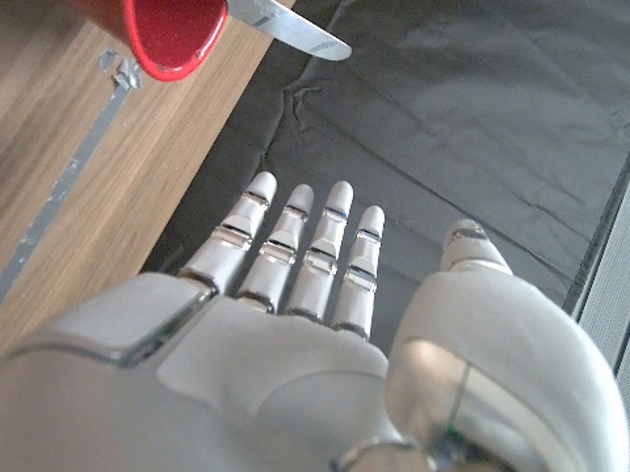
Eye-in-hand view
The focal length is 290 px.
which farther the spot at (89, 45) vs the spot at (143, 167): the spot at (143, 167)
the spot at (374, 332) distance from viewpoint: 571 millimetres
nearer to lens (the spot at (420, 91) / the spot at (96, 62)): the spot at (96, 62)
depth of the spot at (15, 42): 173 millimetres
